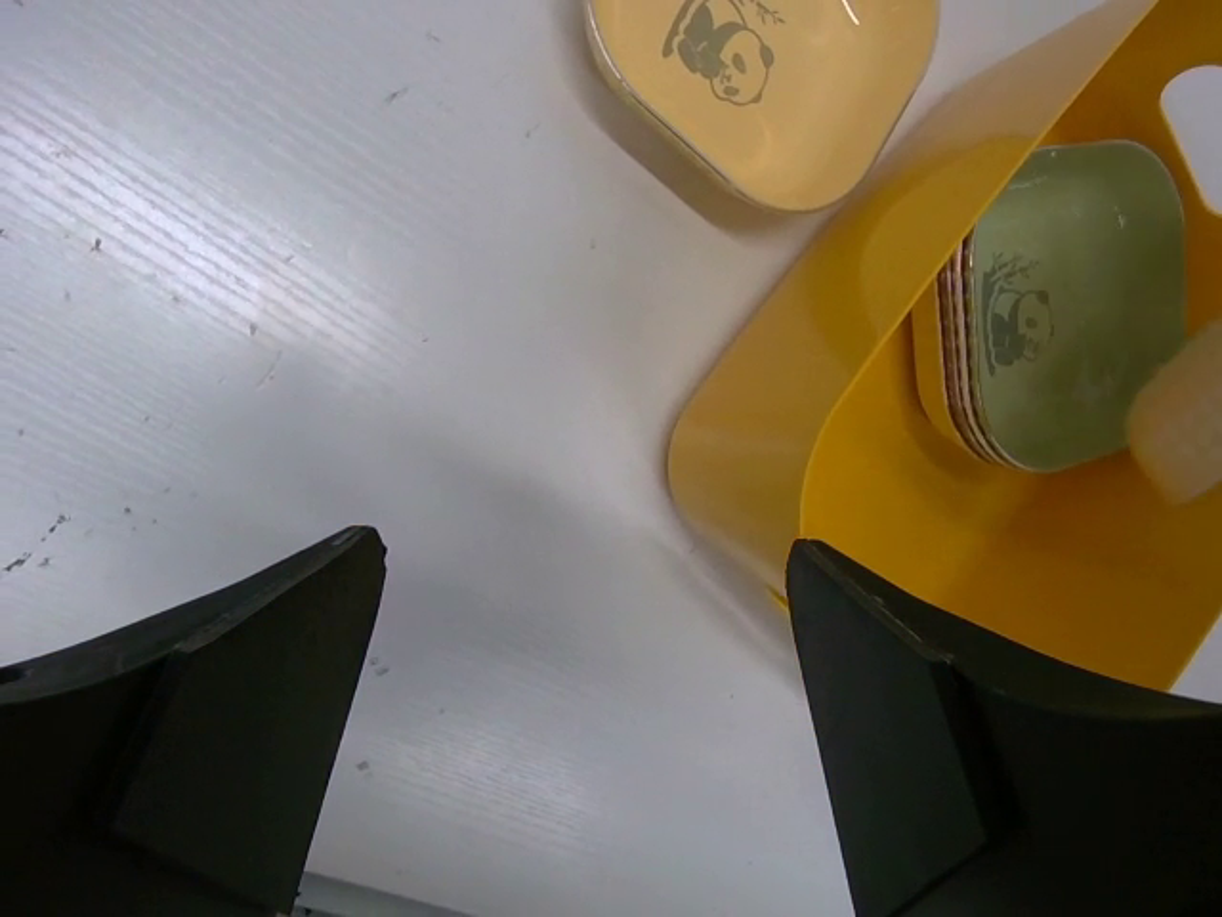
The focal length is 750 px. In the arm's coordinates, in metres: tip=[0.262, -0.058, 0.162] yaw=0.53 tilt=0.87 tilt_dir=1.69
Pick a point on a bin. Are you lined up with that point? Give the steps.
Bin: pixel (860, 438)
Going straight down, the gripper lands at: (429, 472)
Error right in the picture ≈ 0.205 m
Error up in the picture ≈ 0.008 m
Picture right, in the arm's axes = (cos(yaw), sin(yaw)) = (cos(0.53), sin(0.53)) = (0.863, 0.506)
Picture up, in the arm's axes = (-sin(yaw), cos(yaw)) = (-0.506, 0.863)
Move = error right × picture right + error up × picture up = 0.205 × (0.863, 0.506) + 0.008 × (-0.506, 0.863) = (0.173, 0.111) m
New position = tip + move = (0.262, -0.058) + (0.173, 0.111) = (0.435, 0.053) m
Length of the move = √(0.173² + 0.111²) = 0.206 m
Lined up (within 0.02 m)? 0.206 ≥ 0.02, so no
